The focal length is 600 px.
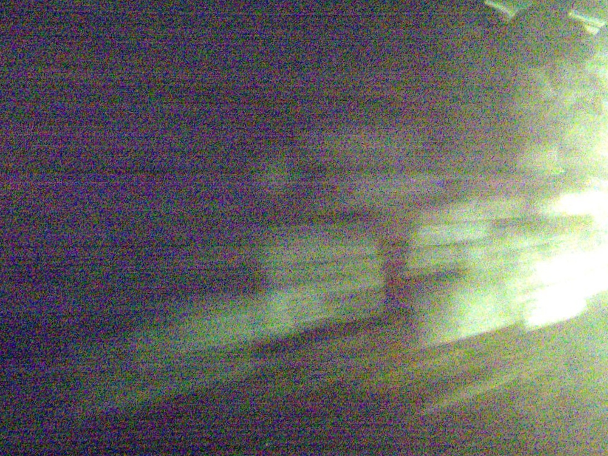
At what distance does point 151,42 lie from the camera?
3282 mm

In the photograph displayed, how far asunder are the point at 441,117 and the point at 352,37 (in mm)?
1063

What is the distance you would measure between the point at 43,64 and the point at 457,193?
128 inches

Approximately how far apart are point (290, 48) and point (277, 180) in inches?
35.6

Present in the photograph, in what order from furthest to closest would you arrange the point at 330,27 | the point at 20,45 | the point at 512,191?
the point at 512,191 → the point at 330,27 → the point at 20,45

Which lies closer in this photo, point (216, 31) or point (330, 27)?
point (216, 31)

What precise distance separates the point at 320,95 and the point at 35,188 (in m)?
1.97

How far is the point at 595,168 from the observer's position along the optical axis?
6.34m

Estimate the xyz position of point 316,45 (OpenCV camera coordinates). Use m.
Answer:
(0.09, -1.23, 4.13)

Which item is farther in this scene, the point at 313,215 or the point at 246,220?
the point at 313,215

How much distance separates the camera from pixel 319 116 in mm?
3972

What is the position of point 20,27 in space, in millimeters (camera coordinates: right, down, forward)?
(-1420, -967, 2989)

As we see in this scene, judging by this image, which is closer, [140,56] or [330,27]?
[140,56]

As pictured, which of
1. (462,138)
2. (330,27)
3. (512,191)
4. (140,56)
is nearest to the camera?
(140,56)

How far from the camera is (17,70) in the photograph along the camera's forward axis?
2943 mm

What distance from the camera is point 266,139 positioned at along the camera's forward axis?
3713 millimetres

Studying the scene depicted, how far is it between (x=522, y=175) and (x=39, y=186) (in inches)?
167

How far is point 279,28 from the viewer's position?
392cm

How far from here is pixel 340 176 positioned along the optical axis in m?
3.99

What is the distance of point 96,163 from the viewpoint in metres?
3.08

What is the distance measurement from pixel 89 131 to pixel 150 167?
0.36 m

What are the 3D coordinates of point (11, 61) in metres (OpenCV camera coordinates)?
(-1.43, -0.79, 2.94)

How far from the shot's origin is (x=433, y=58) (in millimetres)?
4892
